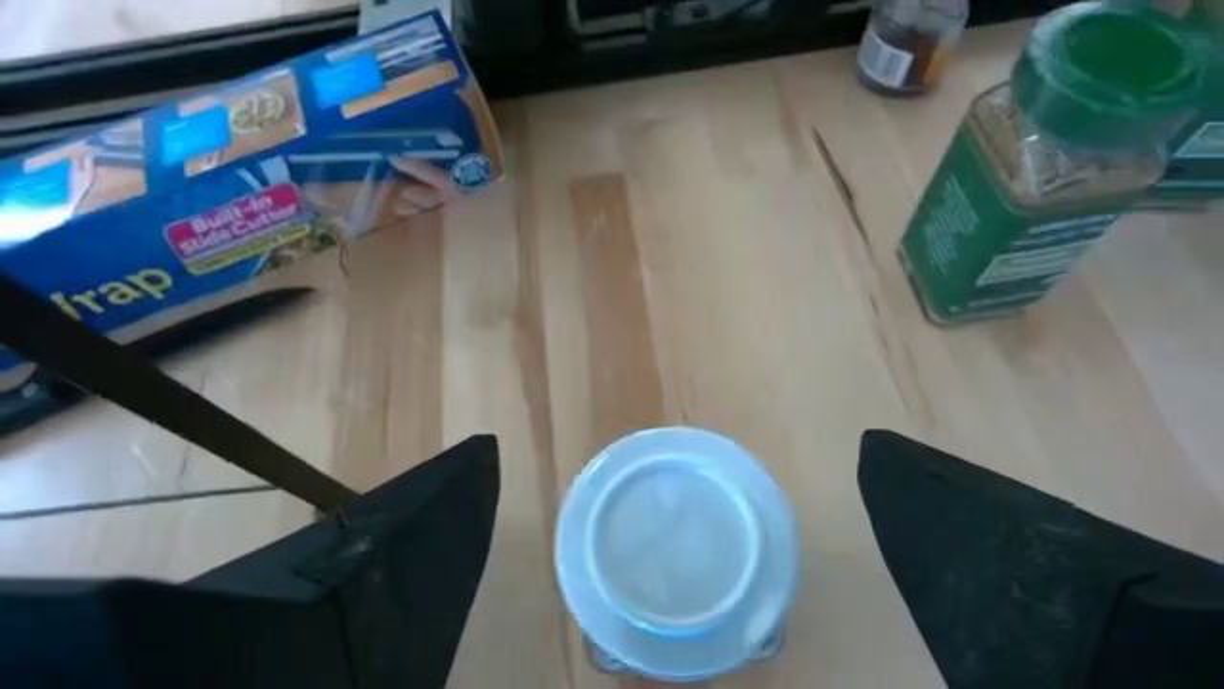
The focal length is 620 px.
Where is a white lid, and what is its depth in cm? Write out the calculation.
Position in the image: (674, 546)
Opposite edges: (555, 554), (798, 554)
Apparent size = 798 - 555 = 243 px
True size: about 4.5 cm
Distance = focal length * true size / apparent size = 620 * 4.5 / 243 = 11.5 cm
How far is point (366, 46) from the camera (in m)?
0.268
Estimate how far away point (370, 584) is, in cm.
6.3
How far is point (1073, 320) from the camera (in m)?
0.243
